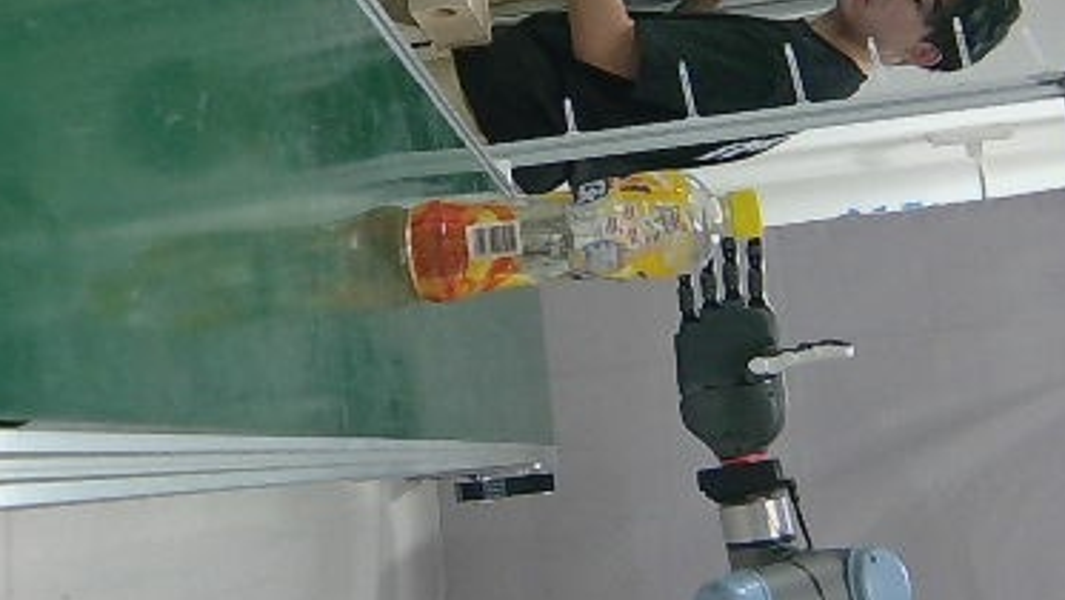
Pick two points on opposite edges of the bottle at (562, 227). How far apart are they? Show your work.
Physical size ≈ 6.0 cm
Edge pixels: (559, 193), (568, 278)
Size in the image = √((568 - 559)² + (278 - 193)²) = 85 px
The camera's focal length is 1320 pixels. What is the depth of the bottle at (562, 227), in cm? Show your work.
Distance from the camera = focal length × physical size / size in the image = 1320 × 6.0 / 85 = 93.2 cm
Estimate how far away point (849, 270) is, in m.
1.735
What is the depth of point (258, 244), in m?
0.519
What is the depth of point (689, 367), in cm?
142.0
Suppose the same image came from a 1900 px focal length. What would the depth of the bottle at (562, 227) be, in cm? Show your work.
Distance from the camera = focal length × physical size / size in the image = 1900 × 6.0 / 85 = 134.1 cm
